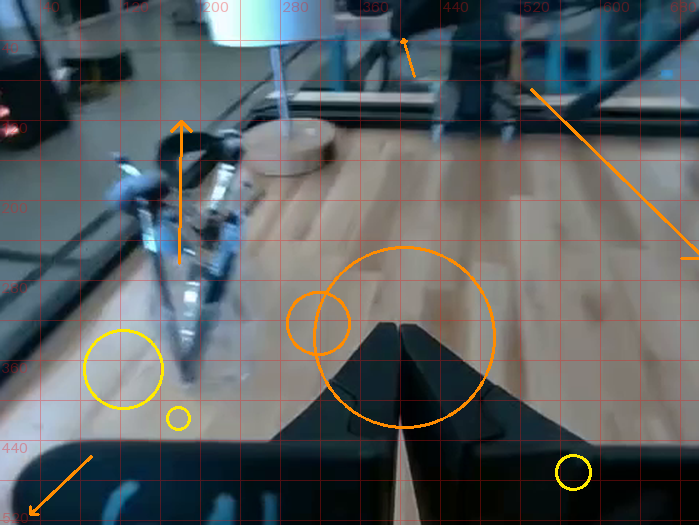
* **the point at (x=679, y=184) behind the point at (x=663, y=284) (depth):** 14.5 cm.
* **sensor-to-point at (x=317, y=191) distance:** 62.9 cm.
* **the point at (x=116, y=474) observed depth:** 3.5 cm.
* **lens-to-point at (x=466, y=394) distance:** 7.1 cm.
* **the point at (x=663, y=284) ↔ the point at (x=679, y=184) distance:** 22.3 cm.
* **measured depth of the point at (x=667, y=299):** 41.9 cm.
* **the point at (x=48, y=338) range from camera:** 43.7 cm.
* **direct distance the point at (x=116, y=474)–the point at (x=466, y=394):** 5.0 cm.
